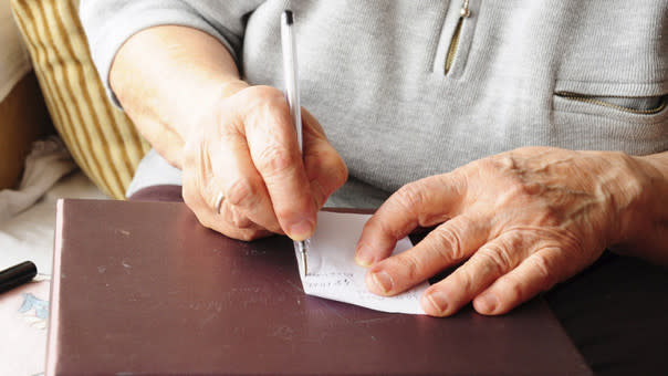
(1) Q: distance between the white paper note seen at (344, 267) and the ballpoint pen seen at (292, 98)?
a: 18.3 cm
b: 9.7 cm
c: 65.6 cm
d: 34.7 cm
Solution: b
(2) Distance of the ballpoint pen seen at (292, 98) from the lens?
a: 51.0 cm
b: 30.9 cm
c: 84.1 cm
d: 138.8 cm
Solution: a
(3) wondering how long the ballpoint pen seen at (292, 98) is
a: 24.3 cm
b: 42.8 cm
c: 13.8 cm
d: 75.6 cm
Solution: c
(4) How wide should I open the fingers to get around the ballpoint pen seen at (292, 98)?
Solution: 0.7 cm.
(5) What is the distance between the camera and the white paper note?
a: 82.0 cm
b: 52.1 cm
Solution: b
